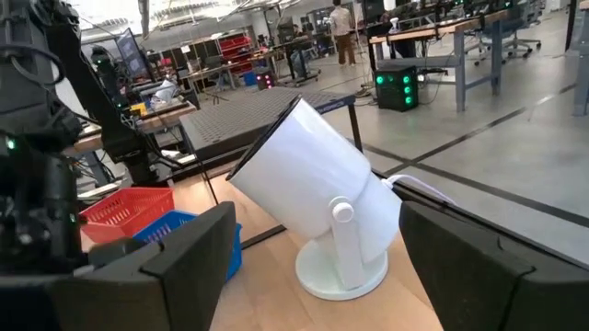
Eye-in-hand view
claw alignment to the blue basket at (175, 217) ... 18.1cm left, 16.9cm down
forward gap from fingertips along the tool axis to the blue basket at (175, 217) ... 27.9cm
